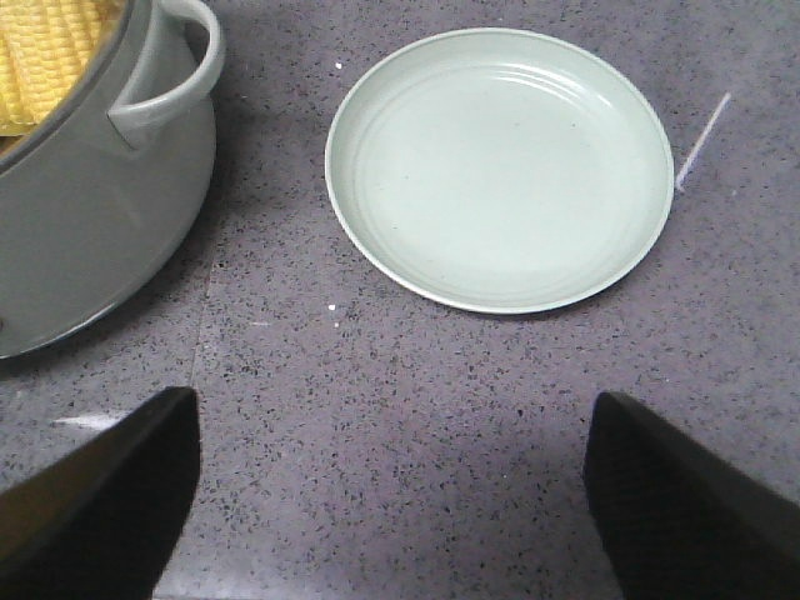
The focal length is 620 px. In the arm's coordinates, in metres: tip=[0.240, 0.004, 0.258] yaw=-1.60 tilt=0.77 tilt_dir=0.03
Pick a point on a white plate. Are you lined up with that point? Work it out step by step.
White plate: pixel (498, 165)
Going straight down, the gripper lands at: (412, 501)
Gap right in the image ~ 0.050 m
Gap up in the image ~ 0.192 m
Image right, in the arm's axes = (cos(yaw), sin(yaw)) = (cos(-1.60), sin(-1.60)) = (-0.029, -1.000)
Image up, in the arm's axes = (-sin(yaw), cos(yaw)) = (1.000, -0.029)
Move = gap right * image right + gap up * image up = 0.050 * (-0.029, -1.000) + 0.192 * (1.000, -0.029) = (0.191, -0.056) m
New position = tip + move = (0.240, 0.004) + (0.191, -0.056) = (0.431, -0.052) m
Length of the move = sqrt(0.191**2 + (-0.056)**2) = 0.199 m
Lined up (within 0.02 m)? 0.199 >= 0.02, so no
